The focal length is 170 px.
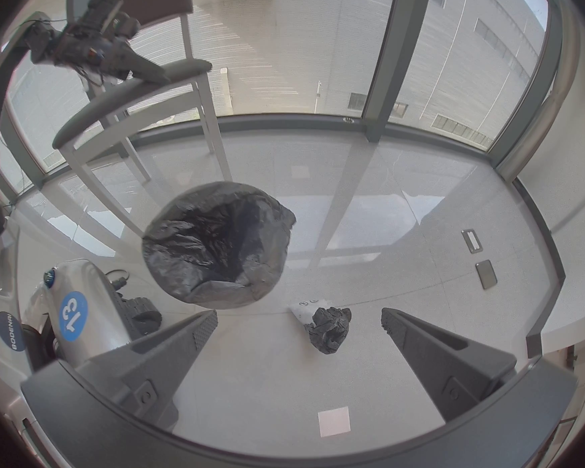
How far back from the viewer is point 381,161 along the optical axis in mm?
774

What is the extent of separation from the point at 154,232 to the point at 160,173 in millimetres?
635

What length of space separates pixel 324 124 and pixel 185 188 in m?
0.775

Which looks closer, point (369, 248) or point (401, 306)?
point (401, 306)

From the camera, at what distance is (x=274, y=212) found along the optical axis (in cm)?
30.4

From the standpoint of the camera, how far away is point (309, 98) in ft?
2.564

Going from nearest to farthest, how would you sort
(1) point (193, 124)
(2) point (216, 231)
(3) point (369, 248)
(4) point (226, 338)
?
1. (2) point (216, 231)
2. (4) point (226, 338)
3. (3) point (369, 248)
4. (1) point (193, 124)

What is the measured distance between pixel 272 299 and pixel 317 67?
40.59 inches

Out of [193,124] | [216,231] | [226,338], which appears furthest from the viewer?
[193,124]

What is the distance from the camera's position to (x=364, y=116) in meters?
0.843

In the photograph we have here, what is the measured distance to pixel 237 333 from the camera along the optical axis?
40.6cm

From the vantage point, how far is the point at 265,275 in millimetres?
255

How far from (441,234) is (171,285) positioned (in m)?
0.866

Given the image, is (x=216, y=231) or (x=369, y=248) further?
(x=369, y=248)

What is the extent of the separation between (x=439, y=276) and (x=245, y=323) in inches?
25.59

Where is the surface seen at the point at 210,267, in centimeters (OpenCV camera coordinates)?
(-15.0, 6.2, 29.8)

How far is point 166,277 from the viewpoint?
215 millimetres

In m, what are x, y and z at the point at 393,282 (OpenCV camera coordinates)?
(0.312, 0.153, 0.481)

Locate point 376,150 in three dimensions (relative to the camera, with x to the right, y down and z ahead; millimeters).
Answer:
(454, -450, 818)

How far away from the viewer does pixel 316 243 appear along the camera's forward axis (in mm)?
540

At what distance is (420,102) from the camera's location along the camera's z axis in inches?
29.10

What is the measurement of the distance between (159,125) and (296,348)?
1.302m
